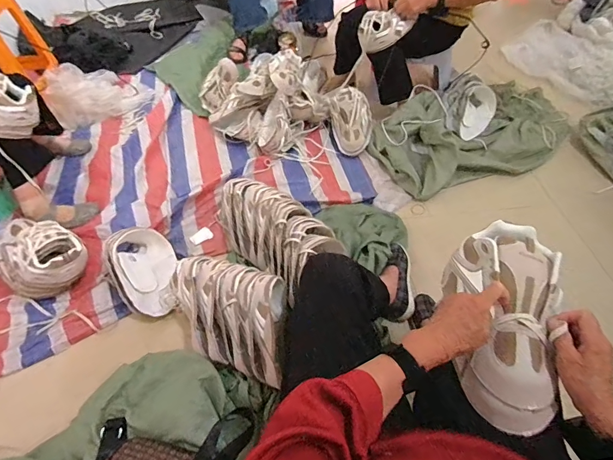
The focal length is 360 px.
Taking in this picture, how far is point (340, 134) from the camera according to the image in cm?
152.0

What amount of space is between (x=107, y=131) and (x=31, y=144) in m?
0.506

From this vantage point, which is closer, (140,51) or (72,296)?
(72,296)

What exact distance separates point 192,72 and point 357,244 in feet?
4.403

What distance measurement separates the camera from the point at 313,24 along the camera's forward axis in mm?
2225

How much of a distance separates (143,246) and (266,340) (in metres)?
0.575

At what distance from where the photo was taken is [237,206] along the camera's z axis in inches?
44.86

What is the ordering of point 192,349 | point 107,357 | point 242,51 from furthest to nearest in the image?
1. point 242,51
2. point 107,357
3. point 192,349

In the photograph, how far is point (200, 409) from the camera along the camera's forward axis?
2.709 feet

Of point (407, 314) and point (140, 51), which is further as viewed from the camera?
point (140, 51)

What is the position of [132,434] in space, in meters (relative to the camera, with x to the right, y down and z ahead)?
(-0.395, 0.463, 0.824)

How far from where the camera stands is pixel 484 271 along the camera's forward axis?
543mm

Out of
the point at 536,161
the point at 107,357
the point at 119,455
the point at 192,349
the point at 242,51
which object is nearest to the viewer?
the point at 119,455

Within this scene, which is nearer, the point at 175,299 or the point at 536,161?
the point at 175,299

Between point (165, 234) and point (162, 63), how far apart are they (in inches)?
46.92

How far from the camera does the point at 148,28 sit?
2.266m

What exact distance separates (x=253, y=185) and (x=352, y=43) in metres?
0.863

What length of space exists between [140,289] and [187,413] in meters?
0.401

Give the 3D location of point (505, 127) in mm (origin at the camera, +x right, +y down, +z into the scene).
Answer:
(840, -431, 1534)

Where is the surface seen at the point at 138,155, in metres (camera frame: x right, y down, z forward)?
(-0.702, -0.311, 1.517)

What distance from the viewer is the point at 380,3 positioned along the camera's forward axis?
1.367 meters

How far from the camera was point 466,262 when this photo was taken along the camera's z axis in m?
0.573

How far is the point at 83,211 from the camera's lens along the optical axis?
1.273 metres
